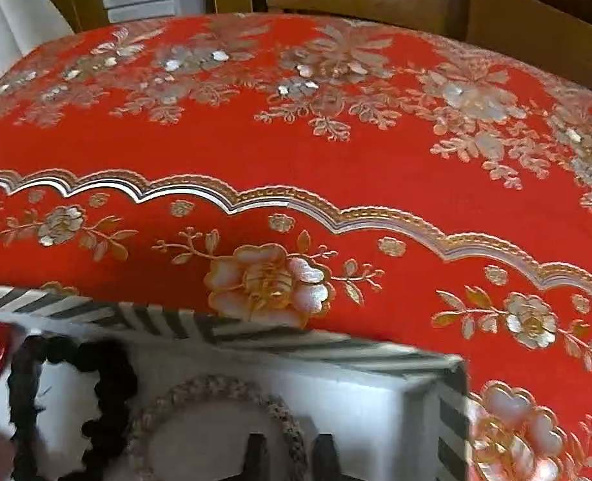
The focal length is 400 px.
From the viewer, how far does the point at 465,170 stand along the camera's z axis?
8.26 inches

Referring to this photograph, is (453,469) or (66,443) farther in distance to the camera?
(66,443)

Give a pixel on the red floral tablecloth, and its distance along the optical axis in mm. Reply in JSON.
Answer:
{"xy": [344, 147], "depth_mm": 215}

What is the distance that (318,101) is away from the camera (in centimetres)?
24.3

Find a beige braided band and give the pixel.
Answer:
[208, 389]

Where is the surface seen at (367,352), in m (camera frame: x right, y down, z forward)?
(0.021, 0.032, 0.110)

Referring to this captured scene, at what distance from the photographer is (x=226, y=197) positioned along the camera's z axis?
0.629 ft

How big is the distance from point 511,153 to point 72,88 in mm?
328

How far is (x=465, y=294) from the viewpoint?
0.16m

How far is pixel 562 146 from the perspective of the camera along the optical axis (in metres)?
0.24

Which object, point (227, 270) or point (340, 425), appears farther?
point (227, 270)

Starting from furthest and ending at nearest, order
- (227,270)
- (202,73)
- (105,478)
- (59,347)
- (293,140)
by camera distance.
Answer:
1. (202,73)
2. (293,140)
3. (227,270)
4. (59,347)
5. (105,478)

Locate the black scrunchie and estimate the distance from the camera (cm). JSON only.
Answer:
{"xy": [73, 418], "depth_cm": 12.2}

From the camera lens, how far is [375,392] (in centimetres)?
12.9

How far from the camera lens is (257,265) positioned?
0.550 ft

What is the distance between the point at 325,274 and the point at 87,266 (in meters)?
0.11

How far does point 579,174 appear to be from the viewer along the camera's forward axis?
0.22m

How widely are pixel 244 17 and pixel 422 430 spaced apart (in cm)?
37.2

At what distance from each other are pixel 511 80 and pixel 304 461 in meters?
0.34

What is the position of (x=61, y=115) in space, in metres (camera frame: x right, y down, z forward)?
(-0.170, -0.105, 0.253)
